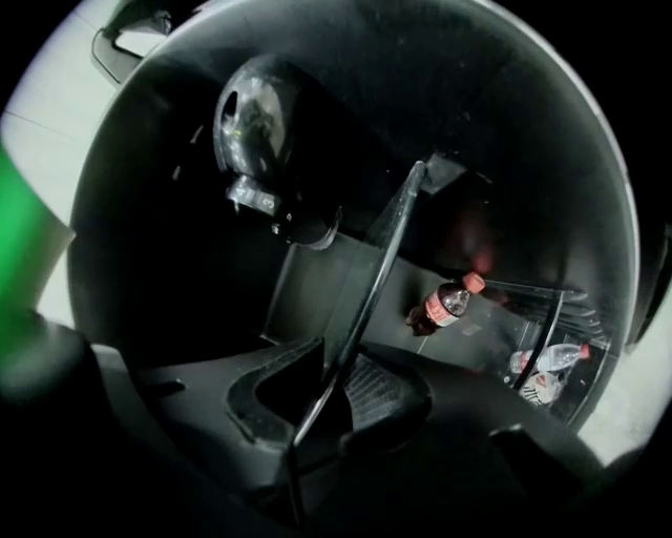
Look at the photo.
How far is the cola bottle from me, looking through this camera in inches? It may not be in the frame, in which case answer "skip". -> 8
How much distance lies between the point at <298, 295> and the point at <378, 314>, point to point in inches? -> 7
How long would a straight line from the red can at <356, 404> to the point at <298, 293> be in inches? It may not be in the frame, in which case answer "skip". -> skip
